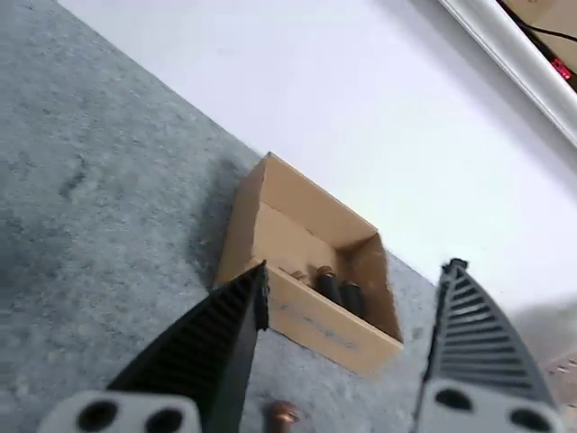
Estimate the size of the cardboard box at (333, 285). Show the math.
True size: about 17.4 cm
Edges: (233, 211), (400, 334)
Size in pixels = sqrt((400 - 233)^2 + (334 - 211)^2) = 207 px
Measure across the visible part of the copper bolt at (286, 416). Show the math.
True size: about 1.7 cm
Edges: (270, 416), (297, 416)
Size in pixels = 297 - 270 = 27 px
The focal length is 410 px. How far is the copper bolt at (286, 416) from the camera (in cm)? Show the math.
Depth = focal length * true size / size in pixels = 410 * 1.7 / 27 = 25.8 cm
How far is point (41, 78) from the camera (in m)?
0.321
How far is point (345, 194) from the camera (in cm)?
50.2
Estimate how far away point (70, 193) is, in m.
0.268
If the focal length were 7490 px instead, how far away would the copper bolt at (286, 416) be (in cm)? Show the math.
Depth = focal length * true size / size in pixels = 7490 * 1.7 / 27 = 471.6 cm
